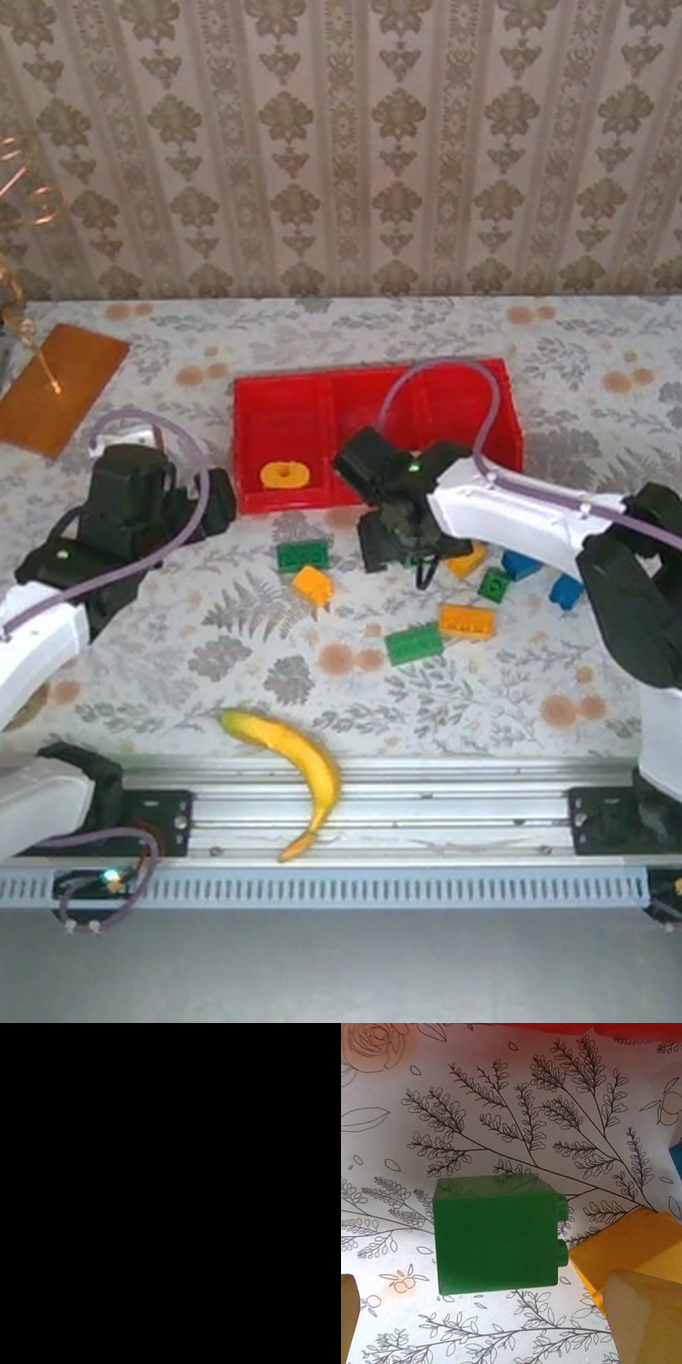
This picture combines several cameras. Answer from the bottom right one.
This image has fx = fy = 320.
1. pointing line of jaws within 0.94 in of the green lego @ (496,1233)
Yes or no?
Yes
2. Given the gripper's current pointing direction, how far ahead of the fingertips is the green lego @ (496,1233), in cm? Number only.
1.1
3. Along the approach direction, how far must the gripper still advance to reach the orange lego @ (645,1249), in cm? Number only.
1.8
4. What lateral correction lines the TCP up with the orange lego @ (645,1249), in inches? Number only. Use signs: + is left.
-2.2
